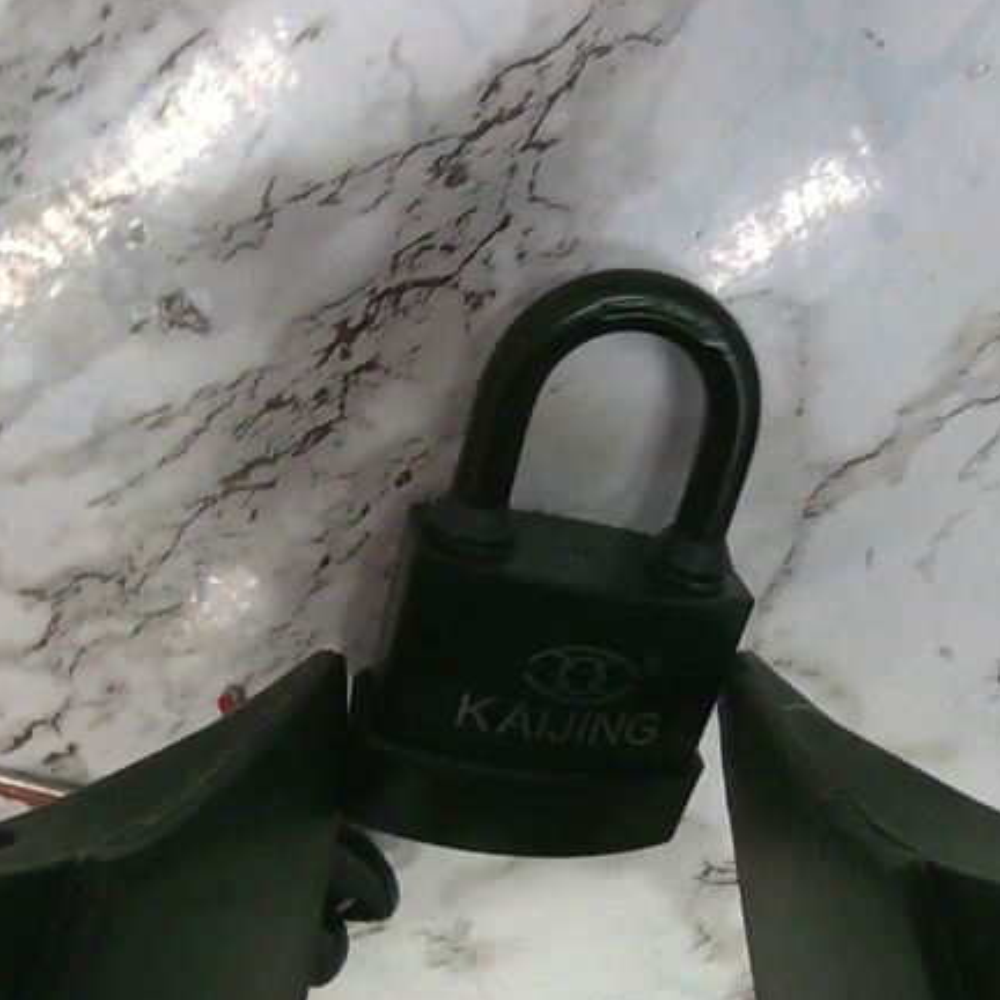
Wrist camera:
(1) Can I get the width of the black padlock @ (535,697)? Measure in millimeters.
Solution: approximately 51 mm
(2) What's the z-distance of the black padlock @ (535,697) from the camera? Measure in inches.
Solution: approximately 5.2 in
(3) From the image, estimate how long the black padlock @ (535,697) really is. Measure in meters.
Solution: approximately 0.089 m
